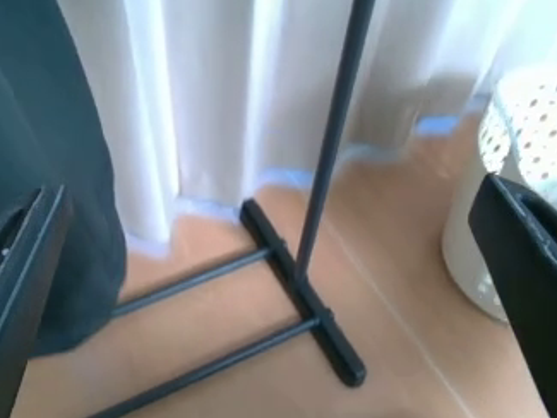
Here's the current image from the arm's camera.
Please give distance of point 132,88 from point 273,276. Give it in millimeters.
Approximately 448 mm
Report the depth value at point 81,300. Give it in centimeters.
Approximately 31.9 cm
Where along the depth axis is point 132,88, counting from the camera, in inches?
Approximately 30.2 in
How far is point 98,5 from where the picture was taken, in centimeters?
Approximately 67.0 cm
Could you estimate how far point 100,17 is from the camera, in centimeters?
Approximately 68.3 cm
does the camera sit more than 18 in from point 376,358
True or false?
True
